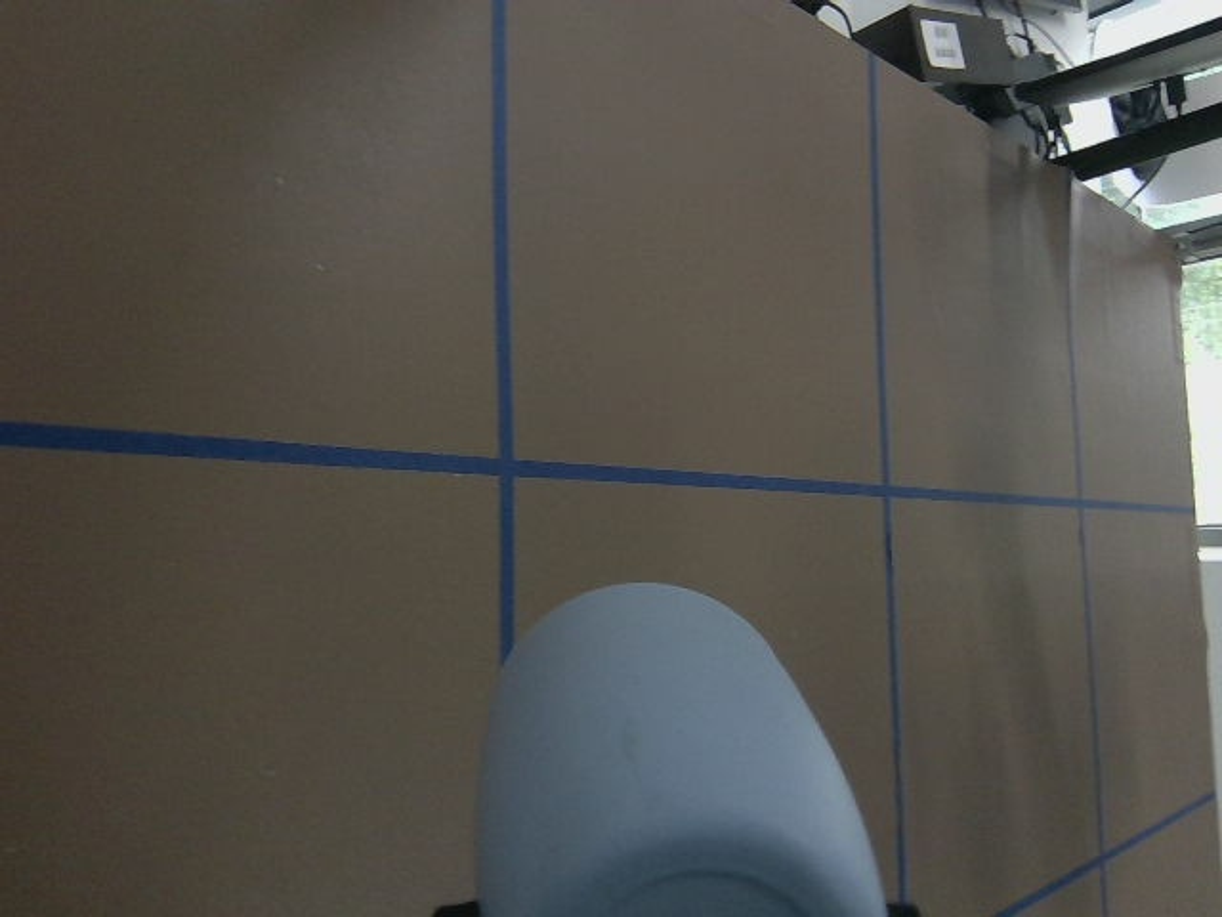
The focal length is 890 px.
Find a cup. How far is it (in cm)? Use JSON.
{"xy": [669, 784], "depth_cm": 14.1}
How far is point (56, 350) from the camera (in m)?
0.380
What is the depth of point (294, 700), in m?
0.434
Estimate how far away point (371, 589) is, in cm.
46.2
